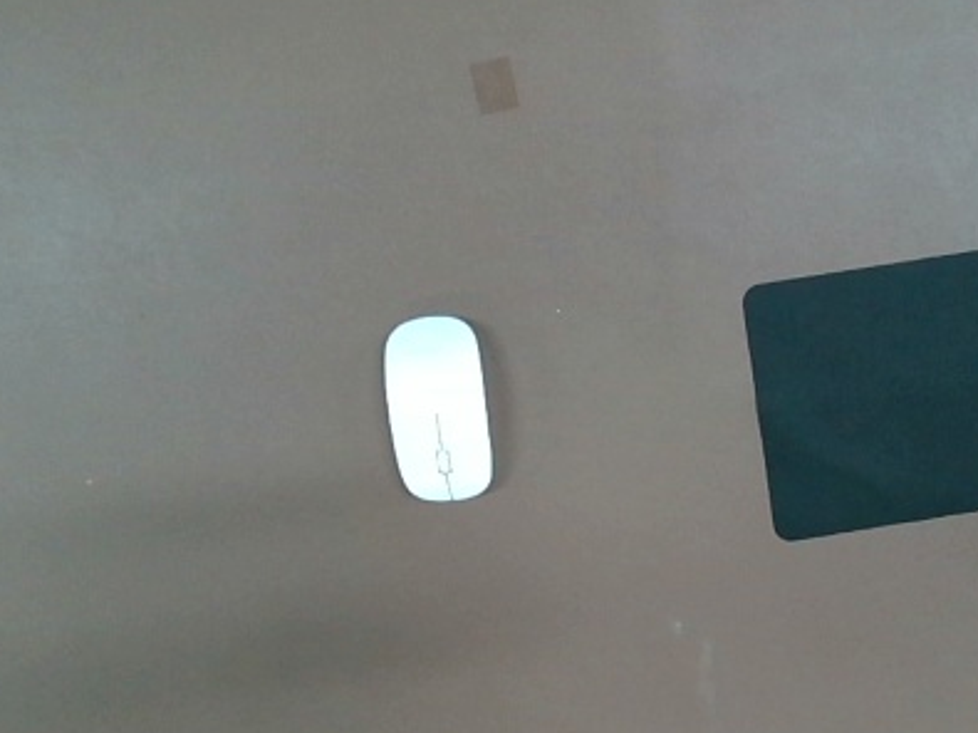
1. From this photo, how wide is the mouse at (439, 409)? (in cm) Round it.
6
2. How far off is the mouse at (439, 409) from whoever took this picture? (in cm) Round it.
58
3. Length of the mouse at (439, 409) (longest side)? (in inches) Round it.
4
